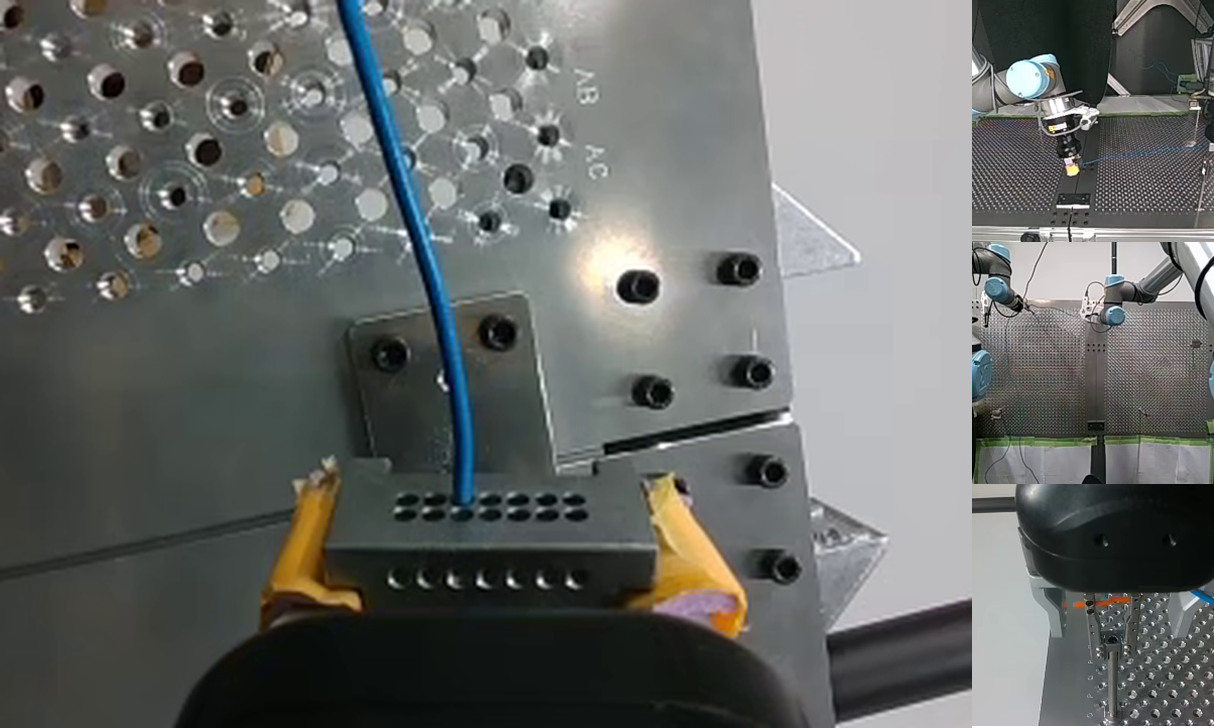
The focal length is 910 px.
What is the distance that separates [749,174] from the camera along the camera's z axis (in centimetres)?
26.1

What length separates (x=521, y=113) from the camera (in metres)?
0.249

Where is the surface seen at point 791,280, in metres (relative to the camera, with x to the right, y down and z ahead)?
(0.096, -0.026, 0.290)

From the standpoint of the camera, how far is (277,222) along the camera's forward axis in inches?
9.52

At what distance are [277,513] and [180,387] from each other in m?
0.044

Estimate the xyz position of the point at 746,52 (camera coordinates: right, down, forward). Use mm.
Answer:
(71, -86, 257)

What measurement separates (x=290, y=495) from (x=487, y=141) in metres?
0.111

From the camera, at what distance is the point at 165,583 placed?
9.76 inches

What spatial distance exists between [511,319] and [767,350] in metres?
0.078

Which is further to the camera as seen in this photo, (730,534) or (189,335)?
(730,534)

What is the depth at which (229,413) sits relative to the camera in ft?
0.805

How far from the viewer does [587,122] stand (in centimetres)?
25.2

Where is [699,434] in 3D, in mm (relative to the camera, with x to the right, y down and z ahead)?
(63, 21, 269)

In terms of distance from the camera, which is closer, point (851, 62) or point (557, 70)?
point (557, 70)

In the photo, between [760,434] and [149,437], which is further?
[760,434]

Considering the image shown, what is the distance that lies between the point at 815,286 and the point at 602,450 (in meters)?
0.091

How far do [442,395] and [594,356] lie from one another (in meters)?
0.045

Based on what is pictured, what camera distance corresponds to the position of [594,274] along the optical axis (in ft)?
0.843

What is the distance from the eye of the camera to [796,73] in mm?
278

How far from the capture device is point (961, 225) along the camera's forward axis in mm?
298

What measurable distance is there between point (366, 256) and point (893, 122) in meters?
0.169
